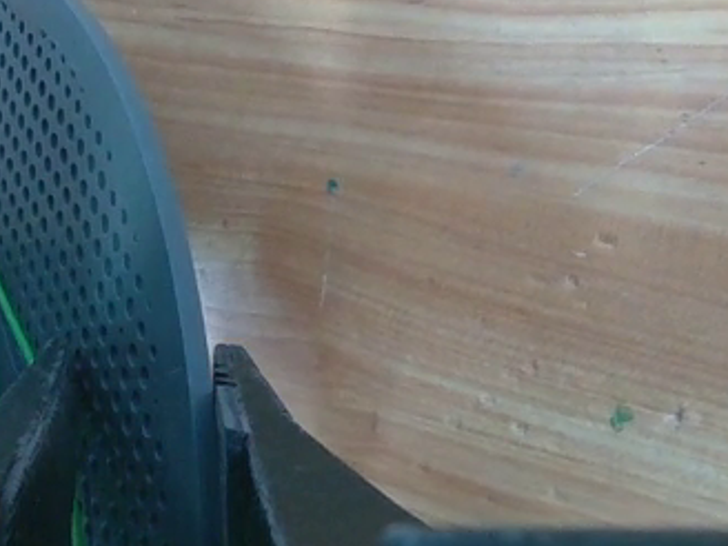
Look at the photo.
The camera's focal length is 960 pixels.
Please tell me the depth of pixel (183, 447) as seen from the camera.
12.6 cm
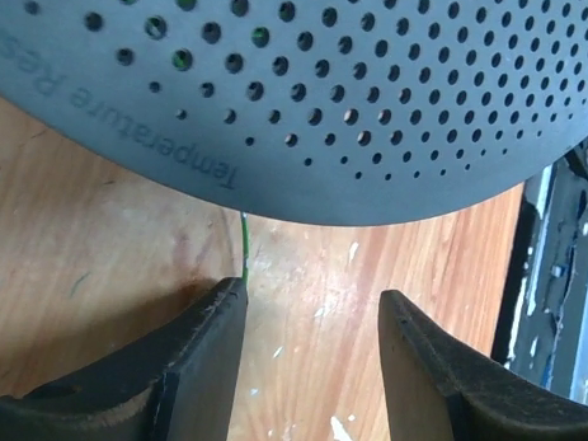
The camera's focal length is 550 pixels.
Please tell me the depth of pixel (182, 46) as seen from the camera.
8.4 cm
